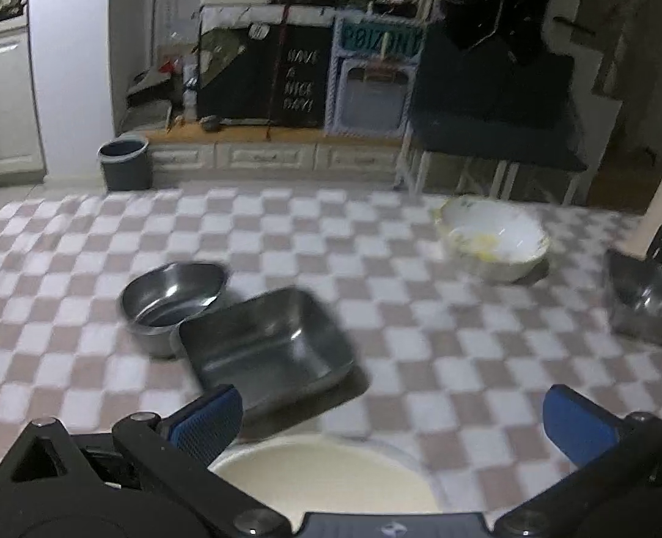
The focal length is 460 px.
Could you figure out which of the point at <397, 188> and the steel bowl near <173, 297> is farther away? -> the point at <397, 188>
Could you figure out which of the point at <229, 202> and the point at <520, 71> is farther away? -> the point at <520, 71>
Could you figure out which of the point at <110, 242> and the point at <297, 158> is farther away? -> the point at <297, 158>
